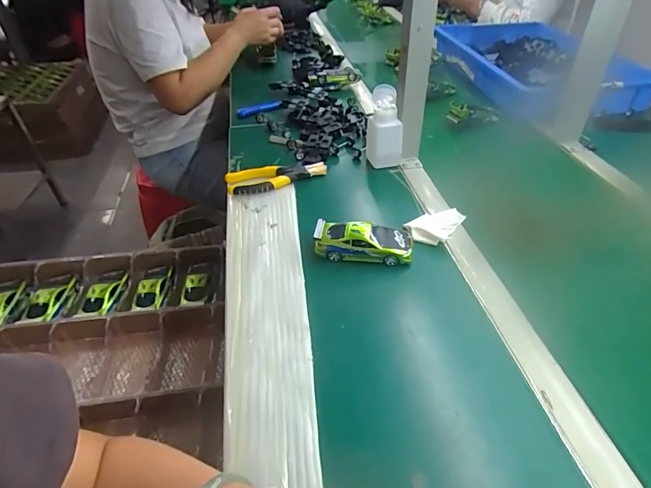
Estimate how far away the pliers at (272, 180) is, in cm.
67.6
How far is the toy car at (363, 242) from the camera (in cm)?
54.2
